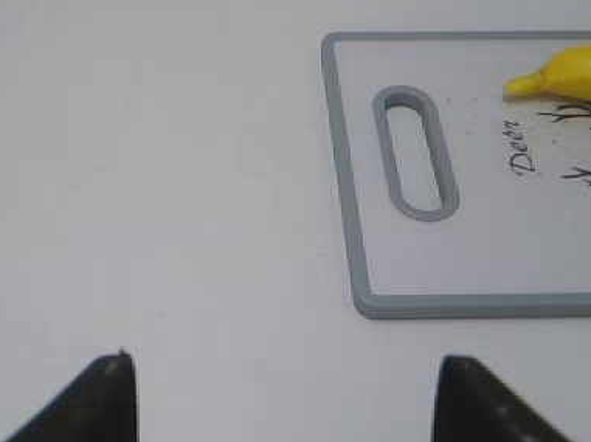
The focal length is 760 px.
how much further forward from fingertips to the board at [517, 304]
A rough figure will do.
Roughly 25 cm ahead of the tips.
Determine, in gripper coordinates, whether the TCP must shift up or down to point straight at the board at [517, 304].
The gripper should go down.
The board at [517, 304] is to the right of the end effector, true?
yes
